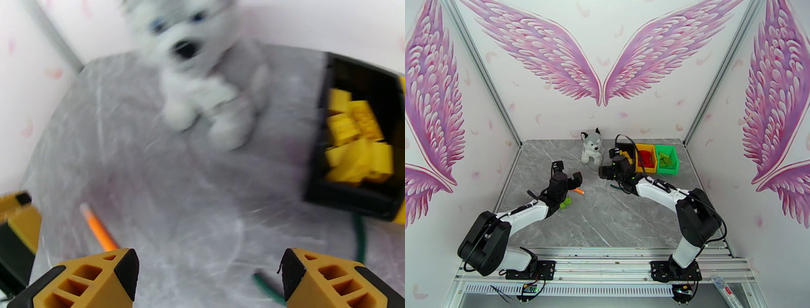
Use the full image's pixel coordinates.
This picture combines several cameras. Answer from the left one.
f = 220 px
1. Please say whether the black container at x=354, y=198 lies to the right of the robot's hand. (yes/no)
yes
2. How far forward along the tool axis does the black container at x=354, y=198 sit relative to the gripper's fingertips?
7.4 centimeters
